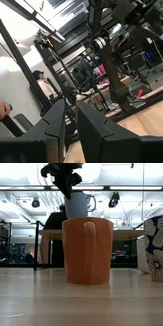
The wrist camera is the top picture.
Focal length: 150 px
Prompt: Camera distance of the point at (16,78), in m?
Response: 4.225

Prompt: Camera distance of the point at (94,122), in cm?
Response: 7.5

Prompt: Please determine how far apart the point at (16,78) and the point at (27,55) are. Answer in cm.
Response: 76.8

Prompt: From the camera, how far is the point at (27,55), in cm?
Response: 441.8

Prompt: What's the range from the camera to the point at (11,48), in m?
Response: 0.799

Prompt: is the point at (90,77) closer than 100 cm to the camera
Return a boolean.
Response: false

